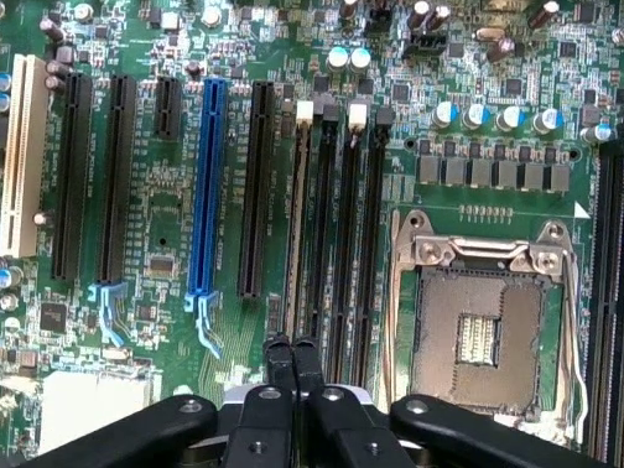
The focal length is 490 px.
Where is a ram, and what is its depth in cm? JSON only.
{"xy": [296, 227], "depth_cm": 20.4}
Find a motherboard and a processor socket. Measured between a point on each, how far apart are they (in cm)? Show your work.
Motherboard: pixel (155, 227), depth ≈ 21.3 cm
Processor socket: pixel (482, 336), depth ≈ 19.9 cm
Difference across the image ≈ 14.4 cm
Depth difference = 21.3 - 19.9 = 1.4 cm
Distance = √(difference across the image² + depth difference²) = √(14.4² + 1.4²) = 14.5 cm
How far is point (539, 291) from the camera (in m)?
0.197
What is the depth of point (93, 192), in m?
0.215
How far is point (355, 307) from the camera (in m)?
0.203
